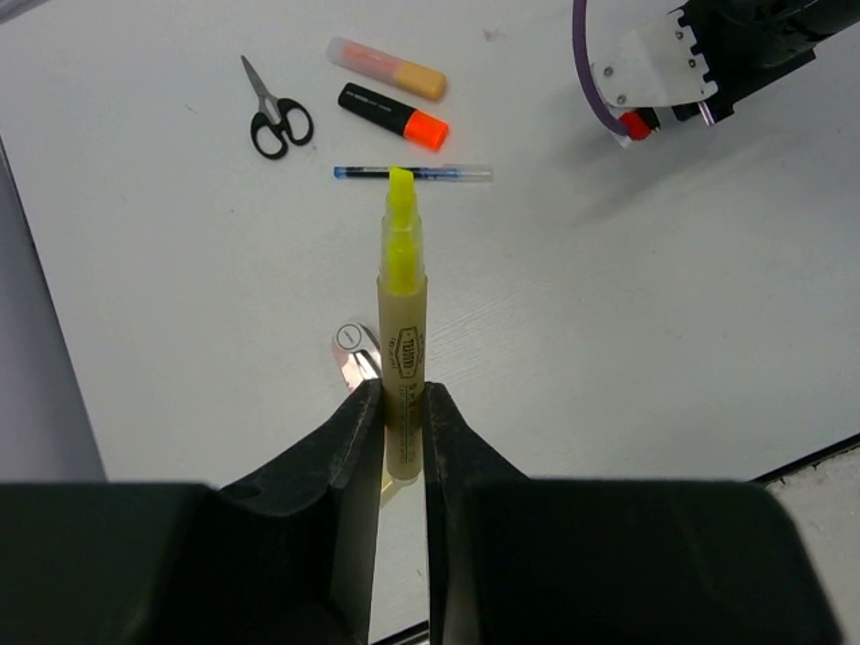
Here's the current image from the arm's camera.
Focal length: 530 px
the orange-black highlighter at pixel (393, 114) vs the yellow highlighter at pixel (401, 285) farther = orange-black highlighter
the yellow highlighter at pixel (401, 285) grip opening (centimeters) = 1.0
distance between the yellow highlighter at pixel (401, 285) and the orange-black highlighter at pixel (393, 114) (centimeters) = 39.8
